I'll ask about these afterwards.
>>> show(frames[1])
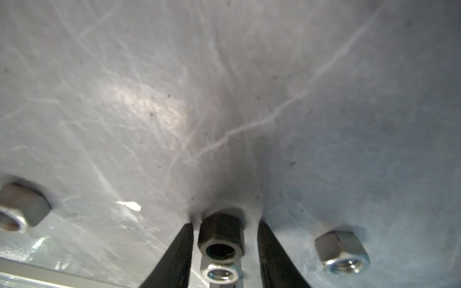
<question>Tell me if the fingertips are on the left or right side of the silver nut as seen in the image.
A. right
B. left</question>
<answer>B.</answer>
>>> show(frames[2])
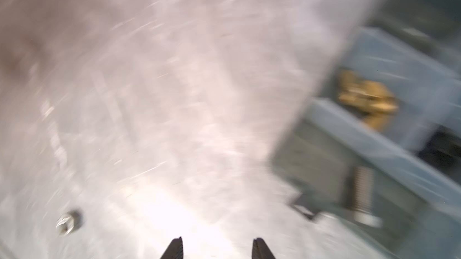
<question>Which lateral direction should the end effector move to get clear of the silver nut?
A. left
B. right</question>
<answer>B.</answer>
